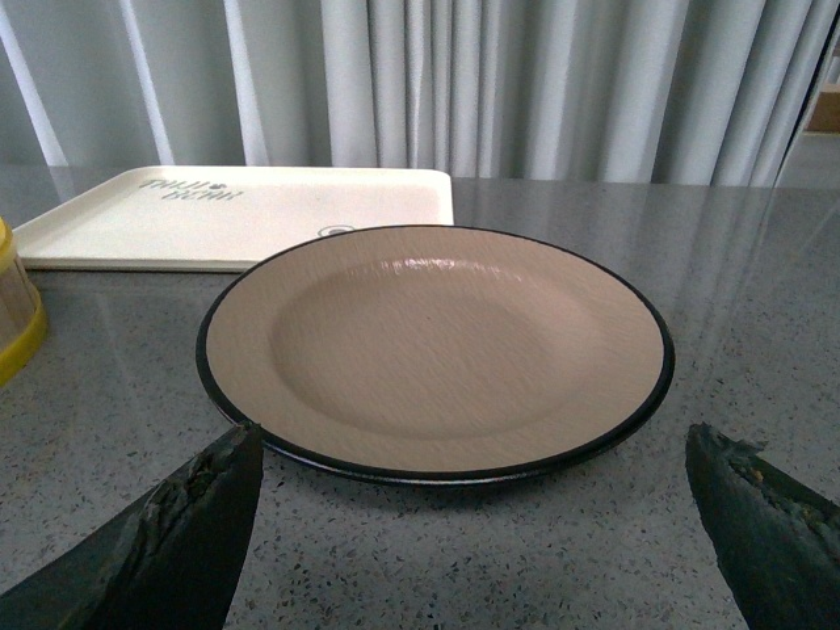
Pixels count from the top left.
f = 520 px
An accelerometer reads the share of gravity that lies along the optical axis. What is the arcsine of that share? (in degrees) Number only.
30
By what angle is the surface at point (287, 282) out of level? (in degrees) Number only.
27
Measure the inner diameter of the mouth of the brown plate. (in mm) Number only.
202
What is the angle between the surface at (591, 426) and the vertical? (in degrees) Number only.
67
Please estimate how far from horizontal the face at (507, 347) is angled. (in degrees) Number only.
9
